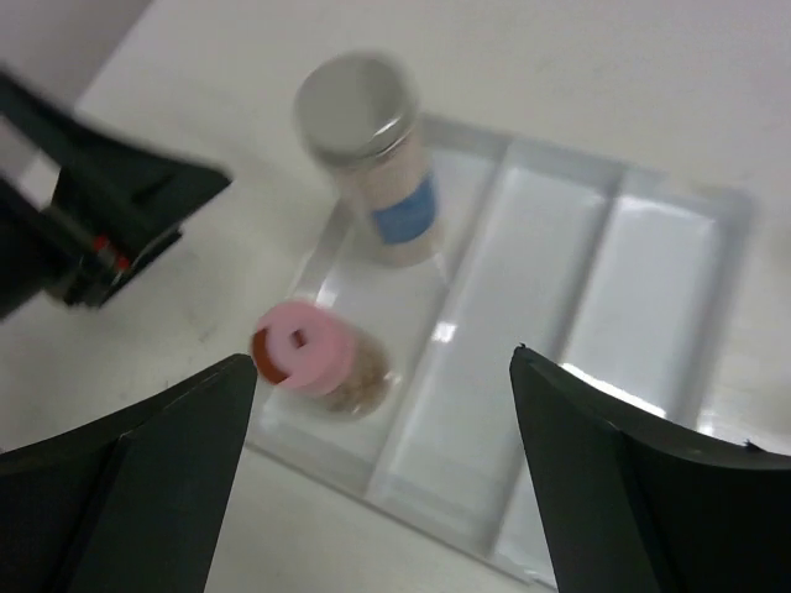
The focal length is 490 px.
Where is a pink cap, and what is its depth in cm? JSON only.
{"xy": [303, 346], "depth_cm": 23.8}
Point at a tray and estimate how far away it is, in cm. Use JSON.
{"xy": [586, 258], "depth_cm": 33.6}
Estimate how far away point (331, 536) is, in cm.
31.8
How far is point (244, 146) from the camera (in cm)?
42.4
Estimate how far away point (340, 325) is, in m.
0.242
